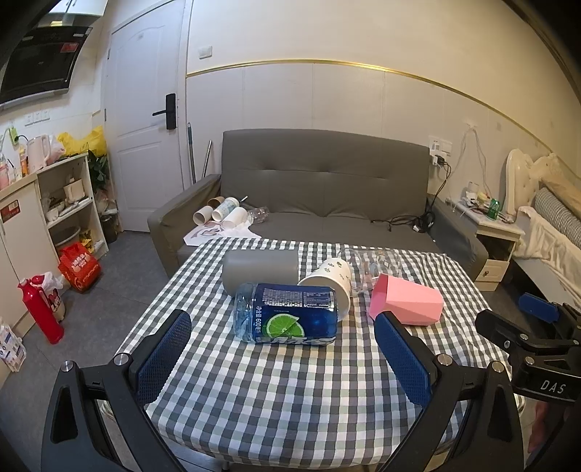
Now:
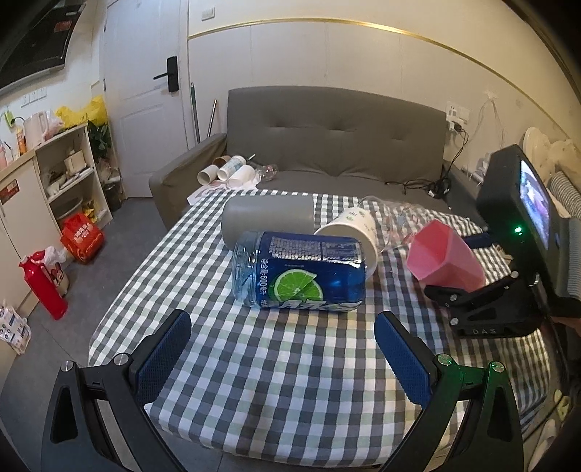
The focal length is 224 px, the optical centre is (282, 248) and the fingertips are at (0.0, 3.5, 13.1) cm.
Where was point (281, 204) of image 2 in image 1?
[271, 258]
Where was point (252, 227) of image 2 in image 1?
[248, 278]
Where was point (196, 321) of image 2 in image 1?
[203, 353]
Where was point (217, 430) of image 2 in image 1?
[223, 437]
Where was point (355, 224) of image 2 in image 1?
[331, 276]
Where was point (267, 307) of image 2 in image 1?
[261, 342]
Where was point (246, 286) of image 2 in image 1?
[244, 325]
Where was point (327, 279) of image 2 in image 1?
[308, 320]
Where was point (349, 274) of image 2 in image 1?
[325, 316]
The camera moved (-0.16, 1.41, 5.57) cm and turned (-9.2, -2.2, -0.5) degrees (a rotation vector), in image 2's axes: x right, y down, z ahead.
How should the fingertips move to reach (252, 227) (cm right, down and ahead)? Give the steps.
In image 1: (248, 278)
Lens distortion: too large to triangulate
Depth by eye ≈ 23.5 cm
Right of the camera = (x - centre x) · depth / focal length = (252 - 282) · 23.5 / 224 = -3.1 cm
Down from the camera = (y - centre y) · depth / focal length = (227 - 248) · 23.5 / 224 = -2.2 cm
Offset = (right, down, depth) - fingertips = (-3.1, -2.2, 23.5) - (0.0, 3.5, 13.1) = (-3.1, -5.7, 10.4) cm
Between the fingers? no
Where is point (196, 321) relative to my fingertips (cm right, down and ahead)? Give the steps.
In image 1: (203, 353)
Lens distortion: too large to triangulate
Depth by eye ≈ 20.1 cm
Right of the camera ≈ -8.4 cm
Down from the camera ≈ 7.2 cm
Offset = (right, down, depth) - fingertips = (-8.4, 7.2, 20.1) - (0.0, 3.5, 13.1) = (-8.4, 3.7, 7.0) cm
Between the fingers? no
